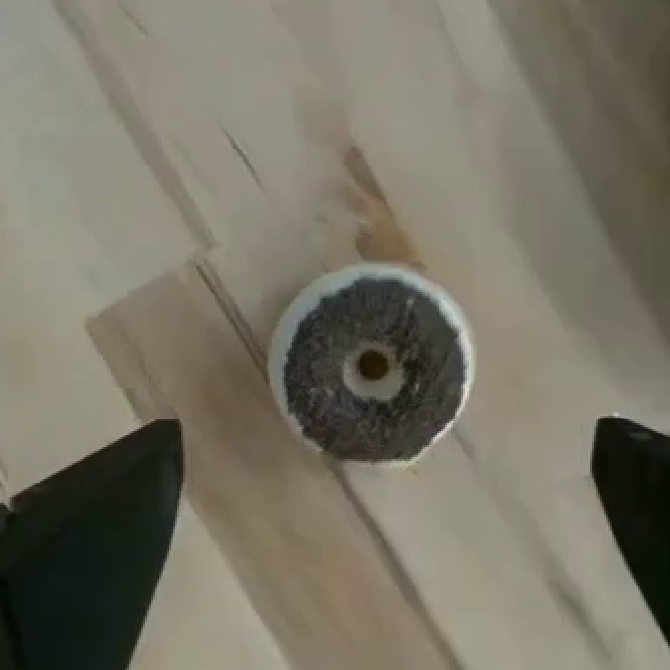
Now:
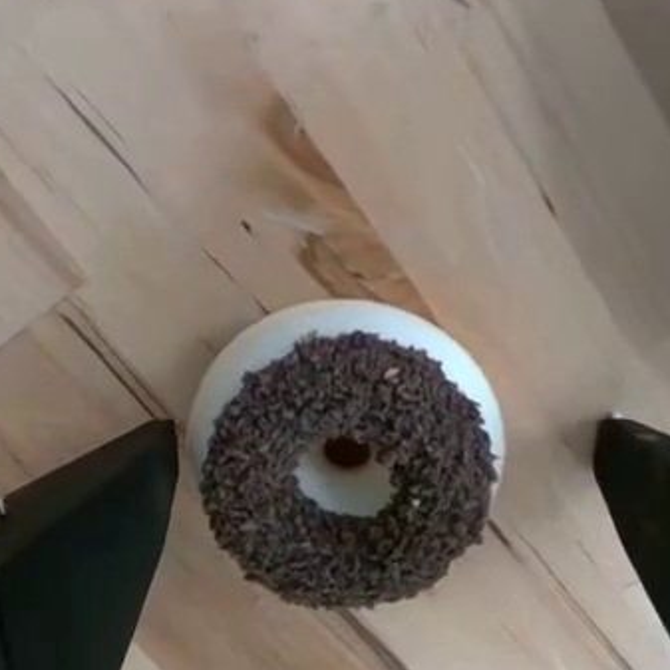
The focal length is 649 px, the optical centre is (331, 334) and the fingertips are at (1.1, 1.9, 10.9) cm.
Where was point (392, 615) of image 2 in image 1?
[388, 505]
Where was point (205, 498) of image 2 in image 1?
[287, 373]
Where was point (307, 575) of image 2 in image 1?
[344, 429]
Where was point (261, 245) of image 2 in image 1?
[331, 230]
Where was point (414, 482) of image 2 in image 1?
[417, 371]
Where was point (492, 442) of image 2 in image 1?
[464, 356]
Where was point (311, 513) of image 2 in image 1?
[348, 392]
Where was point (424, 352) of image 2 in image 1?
[427, 292]
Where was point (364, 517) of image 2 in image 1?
[382, 398]
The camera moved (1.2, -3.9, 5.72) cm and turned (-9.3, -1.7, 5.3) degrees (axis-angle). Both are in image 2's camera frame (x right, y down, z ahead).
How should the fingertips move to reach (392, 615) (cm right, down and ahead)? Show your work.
In image 1: (388, 505)
Lens distortion: small
With the camera's turn undone = (388, 505) rotated by (9.3, 1.7, -5.3) degrees = (416, 390)
Disparity in y = 390 - 615 = -225 px
Pixels from centre = 390 - 334 = 56 px
Depth = (focal length * move down - pixels from centre * move ahead) / disparity = (649 * (-3.9) - 56 * 5.72) / (-225) = (-2531.1 - 320.32) / (-225) = -2851.42 / (-225) = 12.7 cm
Right of the camera = (x - centre x) * depth / focal length = (392 - 331) * 12.7 / 649 = 1.2 cm
Down from the camera = (y - centre y) * depth / focal length = (615 - 334) * 12.7 / 649 = 5.5 cm
Offset = (right, down, depth) - fingertips = (1.2, 5.5, 12.7) - (1.1, 1.9, 10.9) = (0.1, 3.6, 1.8) cm
Would the fingertips close on that exact spot? no
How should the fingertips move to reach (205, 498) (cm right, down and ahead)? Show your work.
In image 1: (287, 373)
Lens distortion: small
With the camera's turn undone = (287, 373) rotated by (9.3, 1.7, -5.3) degrees = (305, 271)
Disparity in y = 271 - 498 = -227 px
Pixels from centre = 271 - 334 = -63 px
Depth = (focal length * move down - pixels from centre * move ahead) / disparity = (649 * (-3.9) - (-63) * 5.72) / (-227) = (-2531.1 - (-360.36)) / (-227) = -2170.74 / (-227) = 9.6 cm
Right of the camera = (x - centre x) * depth / focal length = (205 - 331) * 9.6 / 649 = -1.9 cm
Down from the camera = (y - centre y) * depth / focal length = (498 - 334) * 9.6 / 649 = 2.4 cm
Offset = (right, down, depth) - fingertips = (-1.9, 2.4, 9.6) - (1.1, 1.9, 10.9) = (-3.0, 0.5, -1.3) cm
Would the fingertips close on that exact spot? maybe
